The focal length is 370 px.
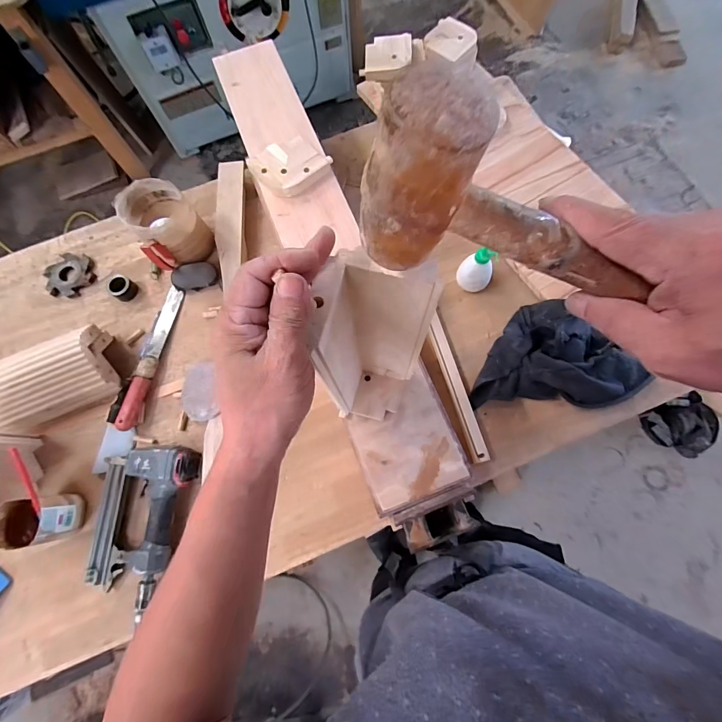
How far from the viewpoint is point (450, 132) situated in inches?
6.20

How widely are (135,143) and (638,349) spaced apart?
85.53 inches

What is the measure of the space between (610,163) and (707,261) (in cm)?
171.1

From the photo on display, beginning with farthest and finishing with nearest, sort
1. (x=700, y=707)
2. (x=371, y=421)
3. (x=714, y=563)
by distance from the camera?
1. (x=714, y=563)
2. (x=371, y=421)
3. (x=700, y=707)

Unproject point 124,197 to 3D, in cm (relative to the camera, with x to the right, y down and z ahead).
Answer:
(-43.5, -30.1, 67.4)

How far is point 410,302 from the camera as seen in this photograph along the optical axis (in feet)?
1.067

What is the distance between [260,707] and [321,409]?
1.198 metres

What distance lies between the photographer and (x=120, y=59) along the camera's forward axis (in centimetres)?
131.4

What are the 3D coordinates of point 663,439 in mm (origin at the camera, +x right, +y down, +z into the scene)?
(1111, 288, 1348)

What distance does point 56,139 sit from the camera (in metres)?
1.400

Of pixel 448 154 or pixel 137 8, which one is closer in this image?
pixel 448 154

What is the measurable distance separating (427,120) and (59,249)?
946 mm

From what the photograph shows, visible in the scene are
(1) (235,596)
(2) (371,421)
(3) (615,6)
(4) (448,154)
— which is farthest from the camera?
(3) (615,6)

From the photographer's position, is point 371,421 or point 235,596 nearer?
point 235,596

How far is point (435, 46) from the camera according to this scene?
72.7cm

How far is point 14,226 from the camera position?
177.1 cm

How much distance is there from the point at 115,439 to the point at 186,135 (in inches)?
63.51

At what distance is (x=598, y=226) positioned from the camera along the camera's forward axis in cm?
19.1

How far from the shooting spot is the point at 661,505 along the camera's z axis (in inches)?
53.24

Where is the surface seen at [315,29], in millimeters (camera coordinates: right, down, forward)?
(-173, -1270, 1405)

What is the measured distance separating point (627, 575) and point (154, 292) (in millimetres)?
1728

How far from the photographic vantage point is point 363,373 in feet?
2.011

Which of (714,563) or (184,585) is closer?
(184,585)
